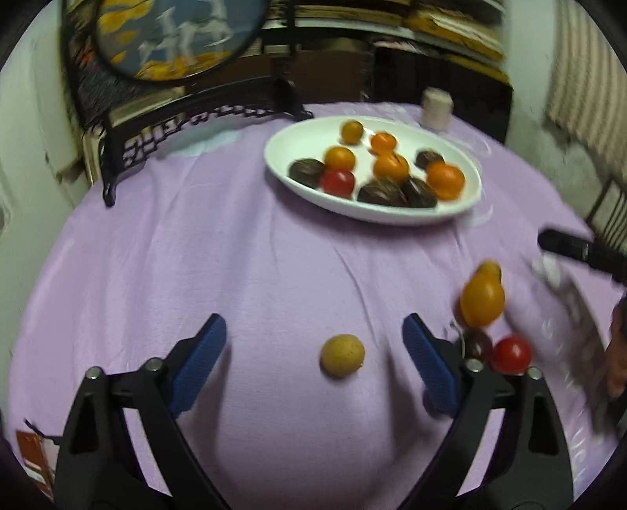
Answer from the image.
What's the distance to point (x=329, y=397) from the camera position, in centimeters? 11.6 cm
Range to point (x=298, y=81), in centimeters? 89.4 cm
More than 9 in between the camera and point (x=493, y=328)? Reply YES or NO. NO
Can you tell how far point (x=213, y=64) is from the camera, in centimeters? 28.6 cm
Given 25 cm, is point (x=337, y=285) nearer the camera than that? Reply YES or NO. YES
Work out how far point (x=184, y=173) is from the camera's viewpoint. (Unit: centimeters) 29.7 cm
